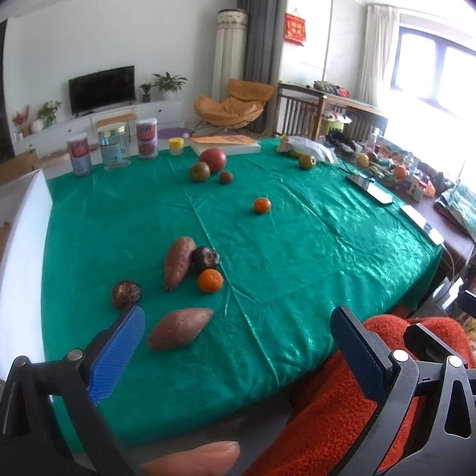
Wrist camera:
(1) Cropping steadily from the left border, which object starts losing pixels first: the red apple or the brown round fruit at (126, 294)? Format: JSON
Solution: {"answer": "the brown round fruit"}
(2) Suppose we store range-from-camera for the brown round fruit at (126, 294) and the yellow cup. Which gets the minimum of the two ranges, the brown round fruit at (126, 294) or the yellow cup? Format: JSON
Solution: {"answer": "the brown round fruit"}
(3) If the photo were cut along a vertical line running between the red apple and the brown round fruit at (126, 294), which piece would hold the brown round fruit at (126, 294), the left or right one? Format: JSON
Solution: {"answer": "left"}
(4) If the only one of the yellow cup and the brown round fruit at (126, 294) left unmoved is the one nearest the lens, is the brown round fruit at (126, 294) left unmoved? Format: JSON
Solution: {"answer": "yes"}
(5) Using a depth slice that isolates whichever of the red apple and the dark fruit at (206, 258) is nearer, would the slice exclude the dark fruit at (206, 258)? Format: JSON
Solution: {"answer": "no"}
